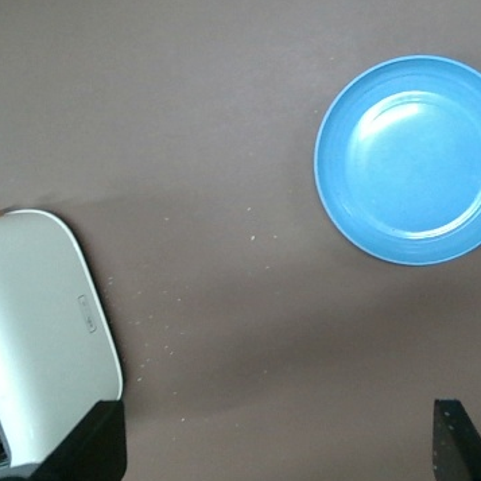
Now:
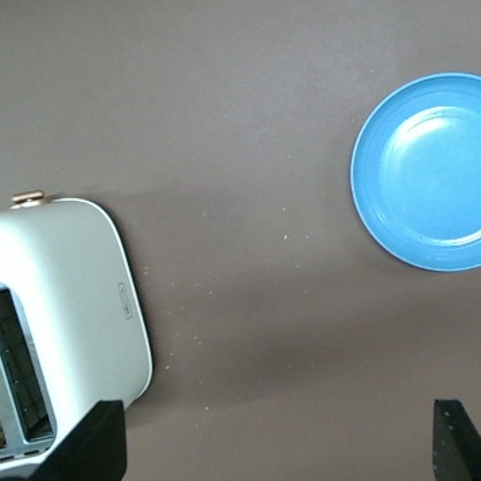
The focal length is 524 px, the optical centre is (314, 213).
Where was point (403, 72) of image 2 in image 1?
[365, 57]
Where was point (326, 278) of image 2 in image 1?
[298, 278]
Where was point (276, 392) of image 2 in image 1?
[254, 399]
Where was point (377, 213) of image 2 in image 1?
[346, 208]
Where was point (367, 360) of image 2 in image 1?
[345, 361]
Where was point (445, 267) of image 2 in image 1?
[420, 260]
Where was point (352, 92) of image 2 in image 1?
[312, 82]
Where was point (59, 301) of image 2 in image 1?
[7, 320]
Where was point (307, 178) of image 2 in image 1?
[272, 175]
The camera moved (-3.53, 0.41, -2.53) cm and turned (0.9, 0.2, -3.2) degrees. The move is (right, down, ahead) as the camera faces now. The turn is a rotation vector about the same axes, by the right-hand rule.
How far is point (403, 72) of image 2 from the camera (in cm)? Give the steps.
In image 1: (365, 57)
Lens distortion: small
Corrected for the turn = (365, 57) rotated by (-0.9, -0.2, 3.2) degrees = (371, 69)
Disparity in x = 371 - 403 = -32 px
Pixels from centre = 371 - 314 = 57 px
Depth = (focal length * move right - pixels from centre * move ahead) / disparity = (524 * (-3.53) - 57 * (-2.53)) / (-32) = (-1849.72 - (-144.21)) / (-32) = -1705.51 / (-32) = 53.3 cm
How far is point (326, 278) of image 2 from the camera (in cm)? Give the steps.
In image 1: (298, 278)
Lens distortion: small
Corrected for the turn = (298, 278) rotated by (-0.9, -0.2, 3.2) degrees = (292, 285)
Disparity in x = 292 - 326 = -34 px
Pixels from centre = 292 - 314 = -22 px
Depth = (focal length * move right - pixels from centre * move ahead) / disparity = (524 * (-3.53) - (-22) * (-2.53)) / (-34) = (-1849.72 - 55.66) / (-34) = -1905.38 / (-34) = 56.0 cm
